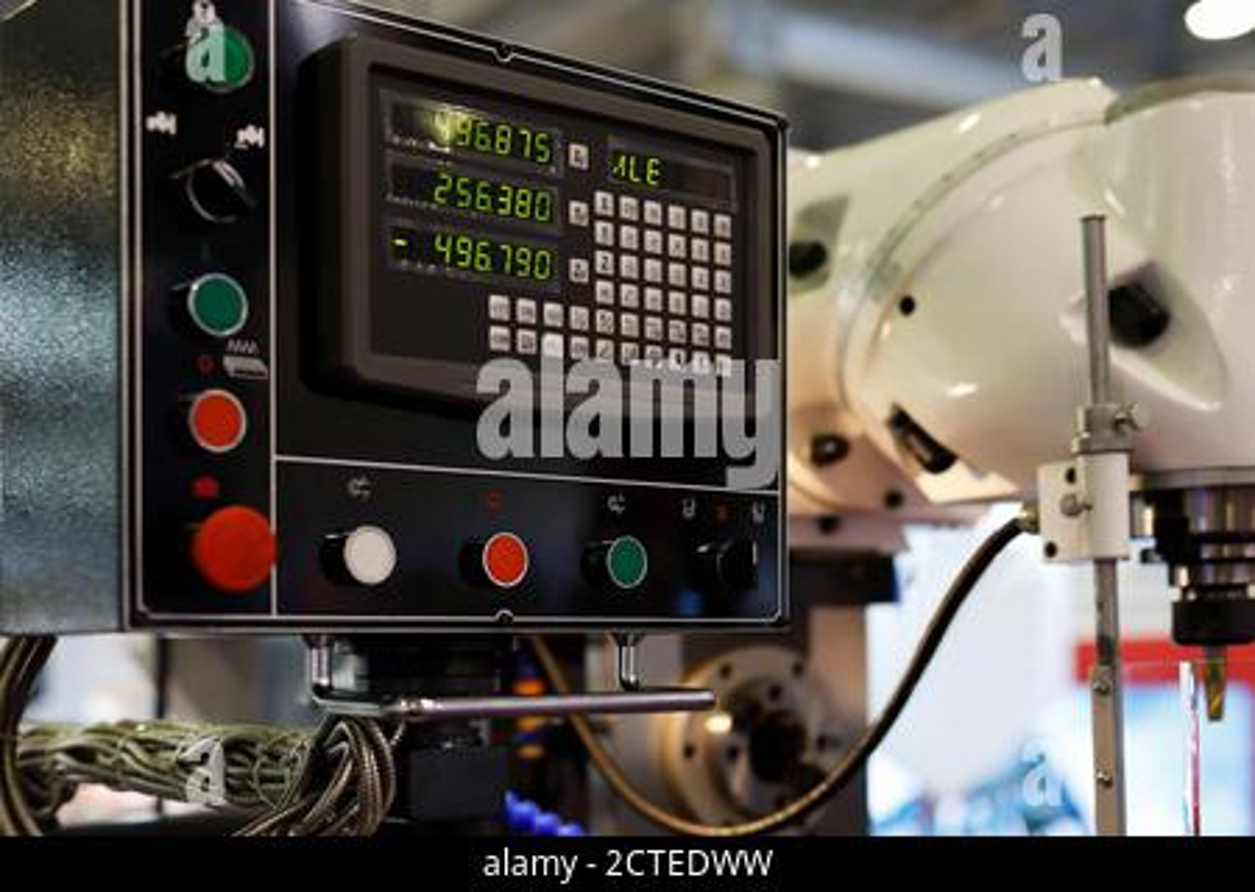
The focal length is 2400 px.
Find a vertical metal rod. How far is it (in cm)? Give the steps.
Position in the image: (1105, 572)
Endpoints: (1094, 216), (1111, 834)
Size in the image = √((1111 - 1094)² + (834 - 216)²) = 618 px
Real size ≈ 36.1 cm
Depth = focal length · real size / size in the image = 2400 · 36.1 / 618 = 140.2 cm
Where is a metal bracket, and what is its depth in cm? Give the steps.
Position in the image: (497, 701)
Endpoints: (313, 695), (712, 703)
Size in the image = √((712 - 313)² + (703 - 695)²) = 399 px
Real size ≈ 21.3 cm
Depth = focal length · real size / size in the image = 2400 · 21.3 / 399 = 128.1 cm
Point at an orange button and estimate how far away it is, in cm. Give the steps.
Position in the image: (235, 550)
Endpoints: (232, 592), (238, 505)
Size in the image = √((238 - 232)² + (592 - 505)²) = 87 px
Real size ≈ 4.3 cm
Depth = focal length · real size / size in the image = 2400 · 4.3 / 87 = 118.6 cm
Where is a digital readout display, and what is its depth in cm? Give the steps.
Position in the image: (472, 132)
Endpoints: (391, 115), (559, 151)
Size in the image = √((559 - 391)² + (151 - 115)²) = 172 px
Real size ≈ 9.2 cm
Depth = focal length · real size / size in the image = 2400 · 9.2 / 172 = 128.4 cm
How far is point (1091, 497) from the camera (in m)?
1.421
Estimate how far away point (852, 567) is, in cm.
194.3
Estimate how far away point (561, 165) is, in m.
1.327
